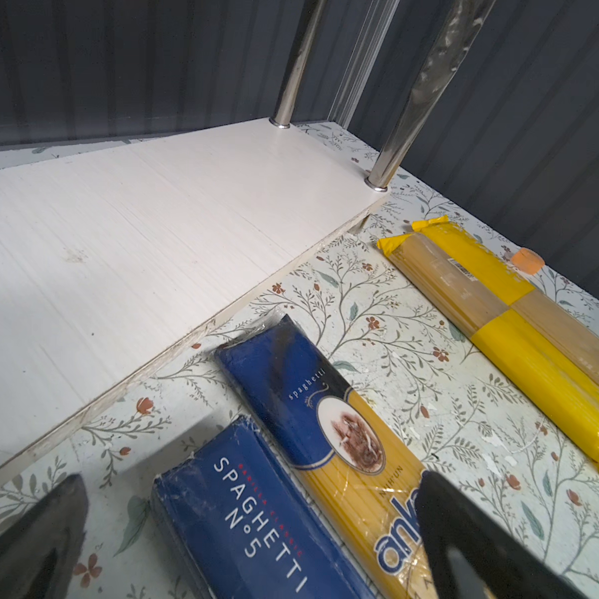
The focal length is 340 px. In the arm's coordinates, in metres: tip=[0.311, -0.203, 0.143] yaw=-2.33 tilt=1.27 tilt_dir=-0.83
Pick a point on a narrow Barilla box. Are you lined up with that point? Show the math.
Narrow Barilla box: at (249, 518)
Going straight down, the gripper lands at: (204, 565)
Offset right in the picture: about 0.021 m
Offset up in the picture: about 0.019 m
Picture right, in the arm's axes = (cos(yaw), sin(yaw)) = (cos(-2.33), sin(-2.33)) = (-0.688, -0.725)
Picture up, in the arm's axes = (-sin(yaw), cos(yaw)) = (0.725, -0.688)
Move = offset right * picture right + offset up * picture up = 0.021 * (-0.688, -0.725) + 0.019 * (0.725, -0.688) = (-0.001, -0.028) m
Target = tip + move = (0.311, -0.203) + (-0.001, -0.028) = (0.310, -0.231) m
Distance to move = sqrt((-0.001)^2 + (-0.028)^2) = 0.028 m
Lined up (within 0.02 m)? 0.028 >= 0.02, so no
